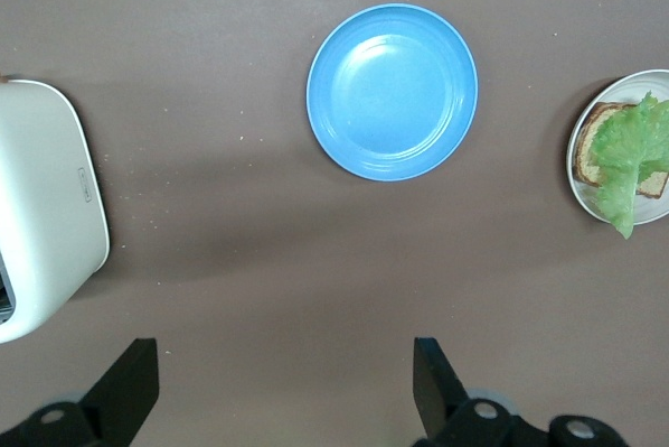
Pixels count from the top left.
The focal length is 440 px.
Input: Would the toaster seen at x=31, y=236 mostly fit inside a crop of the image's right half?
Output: No.
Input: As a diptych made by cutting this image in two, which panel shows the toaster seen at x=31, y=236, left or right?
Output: Left.
